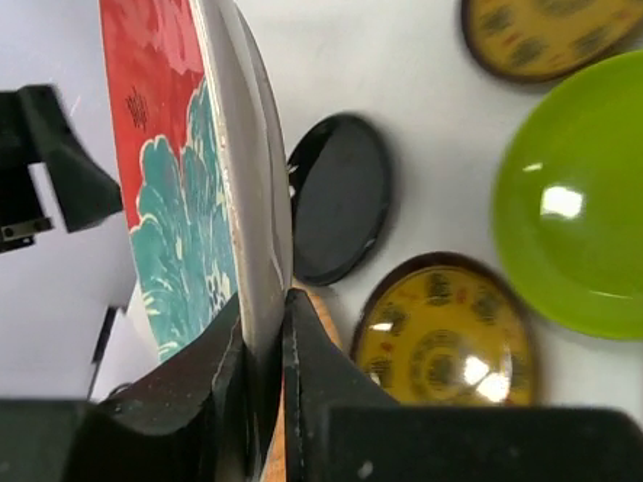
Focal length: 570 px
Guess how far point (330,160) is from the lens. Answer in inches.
approximately 20.0in
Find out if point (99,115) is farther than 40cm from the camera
yes
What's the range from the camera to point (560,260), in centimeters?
approximately 32.4cm
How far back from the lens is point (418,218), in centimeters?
approximately 42.4cm
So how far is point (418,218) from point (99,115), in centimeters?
approximately 52.3cm
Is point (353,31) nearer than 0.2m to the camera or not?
no
